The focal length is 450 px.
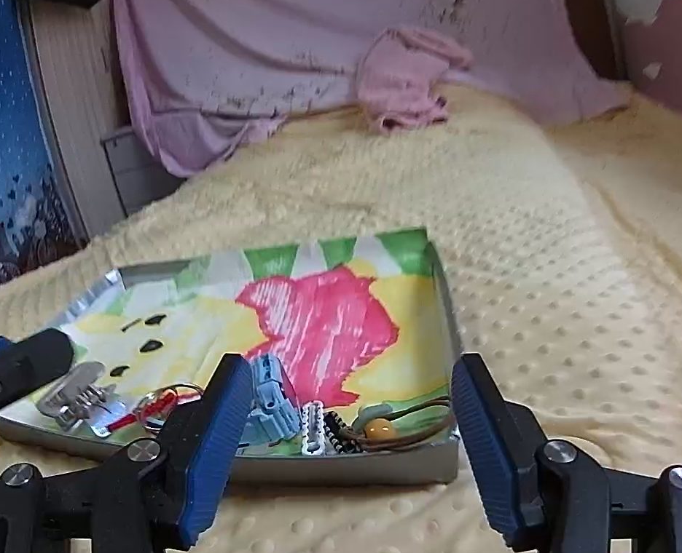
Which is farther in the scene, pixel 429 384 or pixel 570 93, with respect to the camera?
pixel 570 93

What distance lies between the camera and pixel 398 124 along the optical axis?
1.012 m

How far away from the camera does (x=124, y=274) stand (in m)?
0.467

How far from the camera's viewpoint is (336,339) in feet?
1.133

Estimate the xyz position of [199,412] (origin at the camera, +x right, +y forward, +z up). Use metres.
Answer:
(-0.030, 0.089, -0.029)

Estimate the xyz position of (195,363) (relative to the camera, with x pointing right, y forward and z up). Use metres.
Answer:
(-0.115, 0.337, -0.070)

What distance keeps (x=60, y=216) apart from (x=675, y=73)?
6.429 feet

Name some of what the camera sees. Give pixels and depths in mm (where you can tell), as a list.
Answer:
- white chain [312,426]
- blue watch [271,400]: 235 mm

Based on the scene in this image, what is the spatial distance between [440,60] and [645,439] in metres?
1.189

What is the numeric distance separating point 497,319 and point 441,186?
0.334m

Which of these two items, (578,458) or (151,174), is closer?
(578,458)

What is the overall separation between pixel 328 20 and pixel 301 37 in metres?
0.130

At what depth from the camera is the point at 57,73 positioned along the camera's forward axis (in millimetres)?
1166

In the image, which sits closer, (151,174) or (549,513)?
(549,513)

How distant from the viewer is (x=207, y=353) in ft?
1.149

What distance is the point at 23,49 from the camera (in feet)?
3.224

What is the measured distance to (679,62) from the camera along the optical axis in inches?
37.07

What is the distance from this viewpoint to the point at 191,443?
0.259 ft
